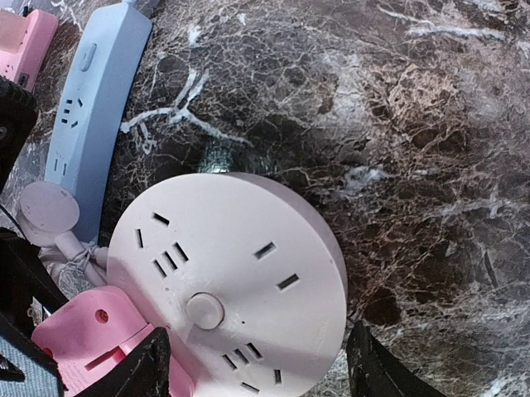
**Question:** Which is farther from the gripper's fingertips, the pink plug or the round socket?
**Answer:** The pink plug

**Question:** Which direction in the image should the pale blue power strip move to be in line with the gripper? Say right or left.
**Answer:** Right

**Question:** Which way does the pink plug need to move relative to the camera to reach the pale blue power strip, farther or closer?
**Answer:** Farther

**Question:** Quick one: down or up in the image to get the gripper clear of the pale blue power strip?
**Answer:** Down

